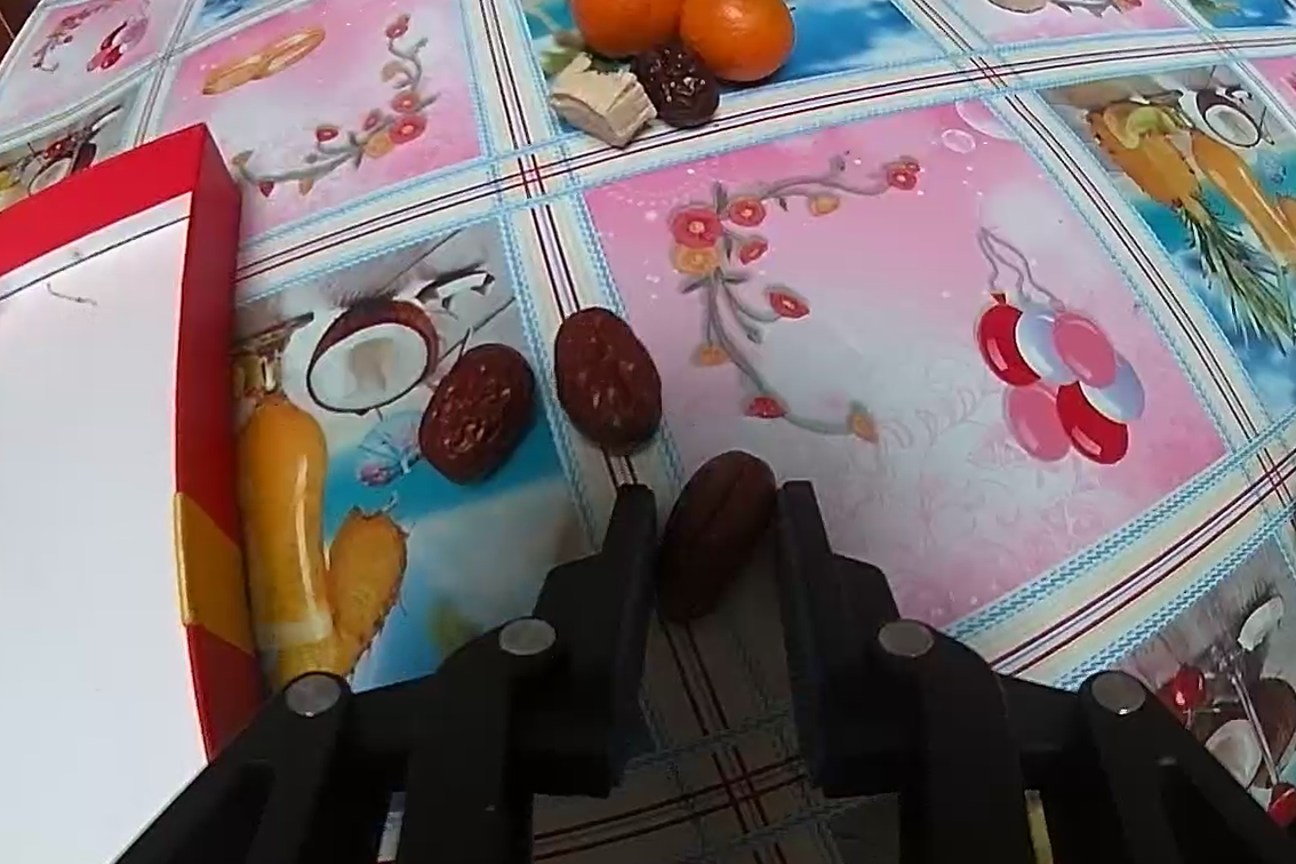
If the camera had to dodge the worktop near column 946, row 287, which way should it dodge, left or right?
left

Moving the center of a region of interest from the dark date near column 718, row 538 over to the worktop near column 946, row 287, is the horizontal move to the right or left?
right

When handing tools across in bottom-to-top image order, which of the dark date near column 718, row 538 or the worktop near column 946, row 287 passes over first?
the dark date

